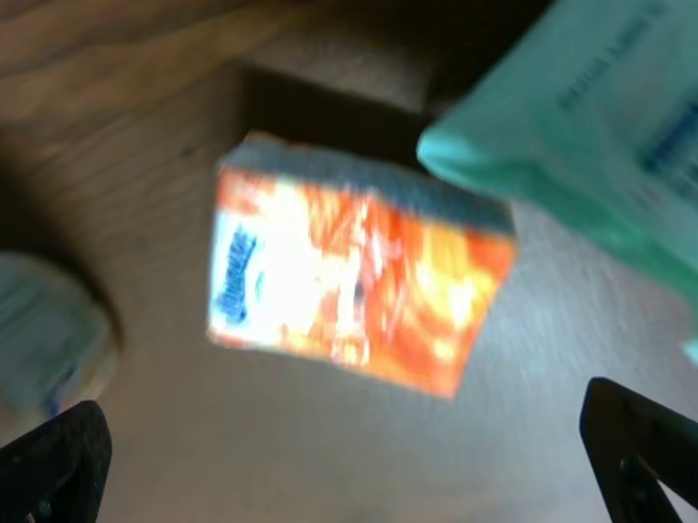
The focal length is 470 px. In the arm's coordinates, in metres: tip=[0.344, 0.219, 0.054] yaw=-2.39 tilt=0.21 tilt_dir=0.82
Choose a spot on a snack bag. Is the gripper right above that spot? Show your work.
Snack bag: at (362, 253)
Going straight down, the gripper lands at: (355, 349)
Gap right in the image ≈ 0.001 m
Gap up in the image ≈ 0.026 m
Image right, in the arm's axes = (cos(yaw), sin(yaw)) = (cos(-2.39), sin(-2.39)) = (-0.731, -0.683)
Image up, in the arm's axes = (-sin(yaw), cos(yaw)) = (0.683, -0.731)
Move = gap right · image right + gap up · image up = 0.001 · (-0.731, -0.683) + 0.026 · (0.683, -0.731) = (0.017, -0.020) m
Target = tip + move = (0.344, 0.219) + (0.017, -0.020) = (0.361, 0.199) m
Distance to move = √(0.017² + (-0.020)²) = 0.026 m
Lined up (within 0.02 m)? 0.026 ≥ 0.02, so no
